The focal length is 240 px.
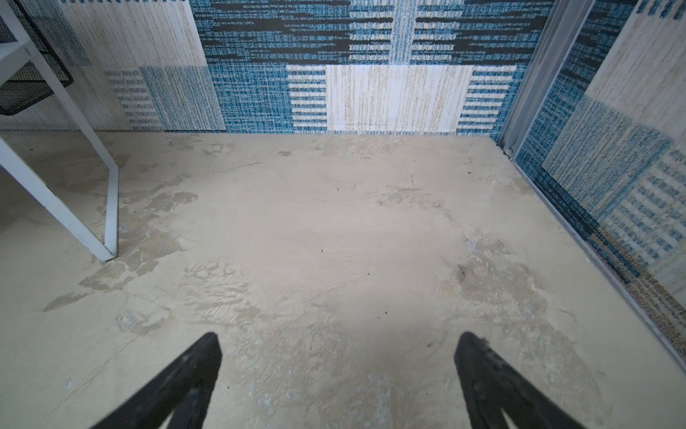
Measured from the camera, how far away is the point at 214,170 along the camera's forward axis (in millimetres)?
376

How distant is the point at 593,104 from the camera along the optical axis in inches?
12.89

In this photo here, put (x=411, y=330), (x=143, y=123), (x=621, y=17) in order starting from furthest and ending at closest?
(x=143, y=123), (x=621, y=17), (x=411, y=330)

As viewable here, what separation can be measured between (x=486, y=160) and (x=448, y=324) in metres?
0.287

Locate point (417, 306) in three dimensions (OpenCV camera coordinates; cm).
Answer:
(6.9, 7.9, 22.6)

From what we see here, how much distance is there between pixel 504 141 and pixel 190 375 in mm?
553

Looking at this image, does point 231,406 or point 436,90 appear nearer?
point 231,406

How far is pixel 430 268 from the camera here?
0.255 m

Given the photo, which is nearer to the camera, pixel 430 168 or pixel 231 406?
pixel 231 406

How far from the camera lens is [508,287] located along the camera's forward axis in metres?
0.240

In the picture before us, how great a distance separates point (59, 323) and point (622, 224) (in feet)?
1.945

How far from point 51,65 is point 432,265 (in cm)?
67.3

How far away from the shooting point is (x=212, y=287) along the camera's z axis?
0.779 feet

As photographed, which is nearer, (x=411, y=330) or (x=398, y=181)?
(x=411, y=330)

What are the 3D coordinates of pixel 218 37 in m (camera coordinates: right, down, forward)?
(-0.208, -0.277, 0.398)

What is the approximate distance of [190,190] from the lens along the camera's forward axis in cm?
34.2

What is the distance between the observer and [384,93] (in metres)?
0.444

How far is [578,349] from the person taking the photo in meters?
0.202

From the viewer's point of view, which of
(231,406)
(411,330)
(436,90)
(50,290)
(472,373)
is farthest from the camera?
(436,90)

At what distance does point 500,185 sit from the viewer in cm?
35.0

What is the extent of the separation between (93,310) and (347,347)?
23.5 cm

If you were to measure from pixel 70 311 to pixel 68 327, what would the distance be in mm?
17

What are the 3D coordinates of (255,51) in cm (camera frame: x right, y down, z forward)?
(-15.0, -26.2, 40.9)
